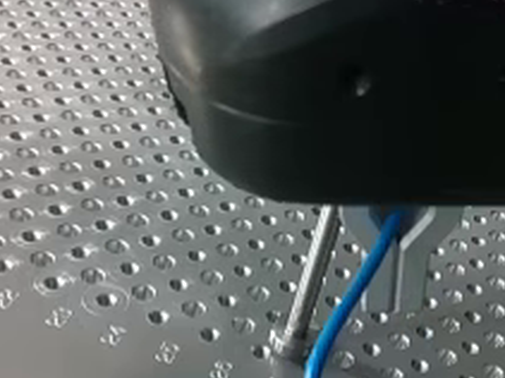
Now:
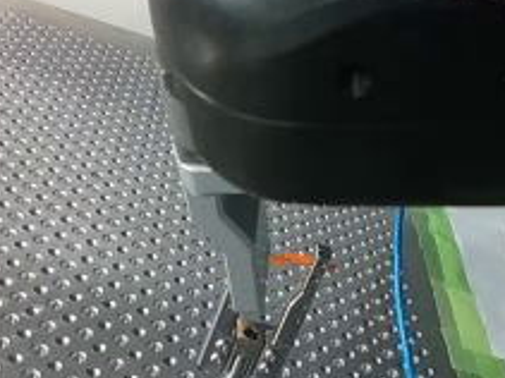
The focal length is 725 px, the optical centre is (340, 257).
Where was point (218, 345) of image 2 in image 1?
hidden
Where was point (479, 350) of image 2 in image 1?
out of view
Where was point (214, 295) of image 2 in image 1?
hidden
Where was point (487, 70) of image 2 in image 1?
on the gripper
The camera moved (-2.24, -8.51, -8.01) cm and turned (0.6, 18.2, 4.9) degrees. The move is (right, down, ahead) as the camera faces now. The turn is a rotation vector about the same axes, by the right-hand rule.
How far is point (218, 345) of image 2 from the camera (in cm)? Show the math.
Match in image 1: hidden, so can't triangulate
Depth ≈ 27.6 cm
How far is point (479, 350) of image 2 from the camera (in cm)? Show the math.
Match in image 1: out of view, so can't triangulate
Depth ≈ 55.8 cm
